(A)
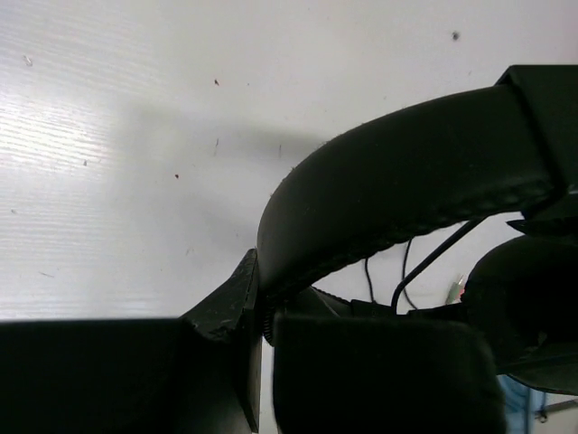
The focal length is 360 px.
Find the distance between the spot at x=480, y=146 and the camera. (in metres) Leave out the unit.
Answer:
0.064
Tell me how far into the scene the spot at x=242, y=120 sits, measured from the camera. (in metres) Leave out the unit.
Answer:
0.336
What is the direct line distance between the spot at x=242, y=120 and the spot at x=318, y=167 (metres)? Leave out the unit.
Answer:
0.270
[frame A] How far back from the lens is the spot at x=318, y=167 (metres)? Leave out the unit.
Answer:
0.084
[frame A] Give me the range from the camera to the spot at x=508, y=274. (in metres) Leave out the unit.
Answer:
0.168
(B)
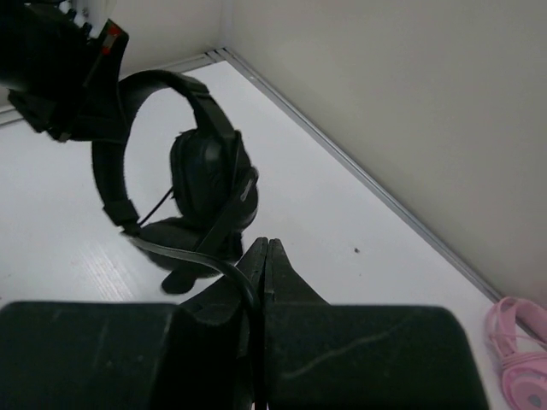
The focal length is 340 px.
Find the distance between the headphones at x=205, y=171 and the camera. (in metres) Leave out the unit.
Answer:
0.258
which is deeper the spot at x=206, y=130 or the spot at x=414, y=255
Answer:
spot at x=414, y=255
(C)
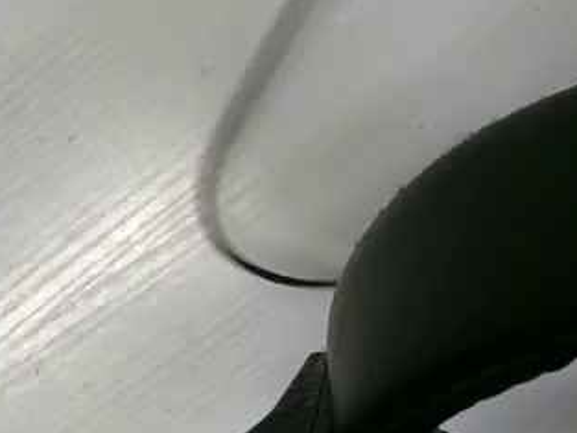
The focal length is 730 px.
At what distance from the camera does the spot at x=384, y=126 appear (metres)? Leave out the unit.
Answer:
0.288
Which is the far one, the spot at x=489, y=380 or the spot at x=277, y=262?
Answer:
spot at x=277, y=262
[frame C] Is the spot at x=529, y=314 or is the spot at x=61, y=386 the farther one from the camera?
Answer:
spot at x=61, y=386
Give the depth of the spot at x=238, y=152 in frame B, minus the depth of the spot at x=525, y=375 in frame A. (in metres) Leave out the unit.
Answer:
0.112
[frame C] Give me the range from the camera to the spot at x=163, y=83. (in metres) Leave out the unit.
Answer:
0.287
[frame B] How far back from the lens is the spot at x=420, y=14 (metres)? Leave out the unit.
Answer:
0.546
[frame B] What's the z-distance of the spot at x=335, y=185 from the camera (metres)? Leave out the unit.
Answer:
0.716
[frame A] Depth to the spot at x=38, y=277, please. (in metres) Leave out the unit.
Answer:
0.291
